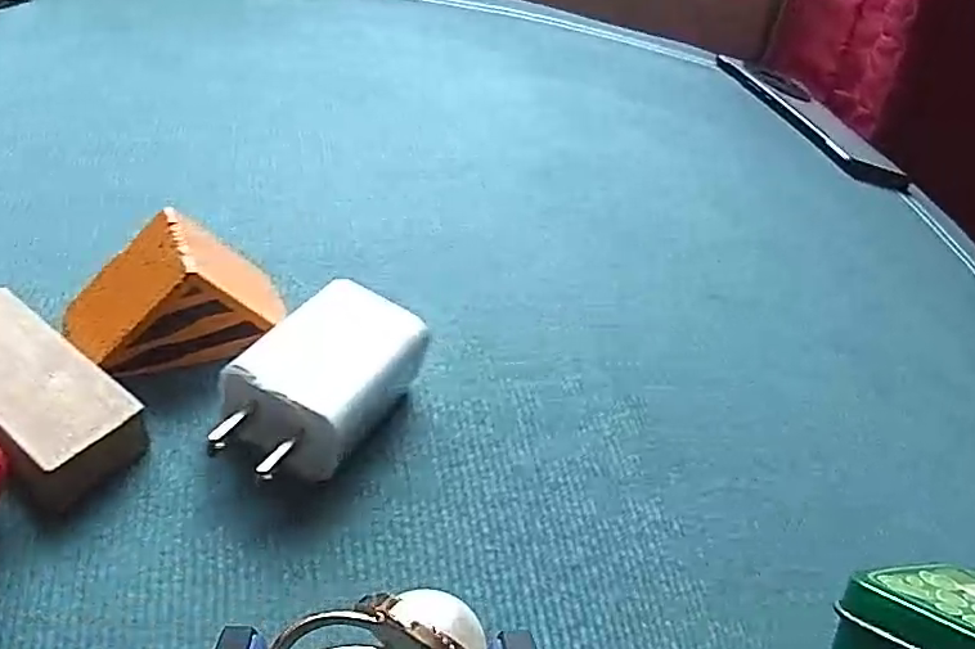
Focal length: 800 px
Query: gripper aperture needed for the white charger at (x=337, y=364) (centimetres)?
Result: 3.1
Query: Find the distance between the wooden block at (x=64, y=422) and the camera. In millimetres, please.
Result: 156
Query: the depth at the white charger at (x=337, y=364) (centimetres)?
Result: 16.9
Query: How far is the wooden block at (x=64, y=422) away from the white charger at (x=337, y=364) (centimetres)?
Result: 5.9
